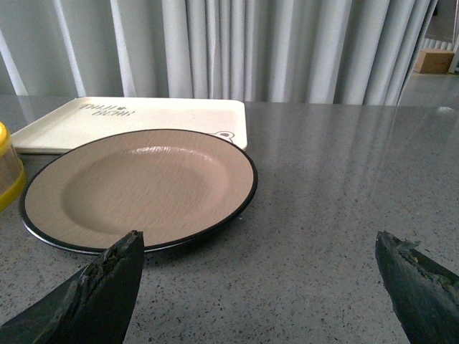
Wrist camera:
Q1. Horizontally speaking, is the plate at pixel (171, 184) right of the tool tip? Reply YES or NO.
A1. NO.

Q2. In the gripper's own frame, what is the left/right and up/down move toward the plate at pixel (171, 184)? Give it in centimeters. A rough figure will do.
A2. The in-plane displacement from the gripper axis to the plate at pixel (171, 184) amounts to 7 cm left and 10 cm down.

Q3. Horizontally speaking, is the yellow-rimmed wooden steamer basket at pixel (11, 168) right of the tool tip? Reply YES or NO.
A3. NO.

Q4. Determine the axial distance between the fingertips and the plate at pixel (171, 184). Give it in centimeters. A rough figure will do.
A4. The axial distance from the jaws to the plate at pixel (171, 184) is 20 cm.

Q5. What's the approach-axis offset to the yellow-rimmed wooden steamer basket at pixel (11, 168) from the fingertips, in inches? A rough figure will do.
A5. In the gripper's forward direction, the gap from the tips to the yellow-rimmed wooden steamer basket at pixel (11, 168) measures 8 in.

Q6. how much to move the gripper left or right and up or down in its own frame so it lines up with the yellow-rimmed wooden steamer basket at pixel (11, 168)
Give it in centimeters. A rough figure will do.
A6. The in-plane displacement from the gripper axis to the yellow-rimmed wooden steamer basket at pixel (11, 168) amounts to 26 cm left and 9 cm down.

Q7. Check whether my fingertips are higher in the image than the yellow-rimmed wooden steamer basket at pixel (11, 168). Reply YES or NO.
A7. NO.

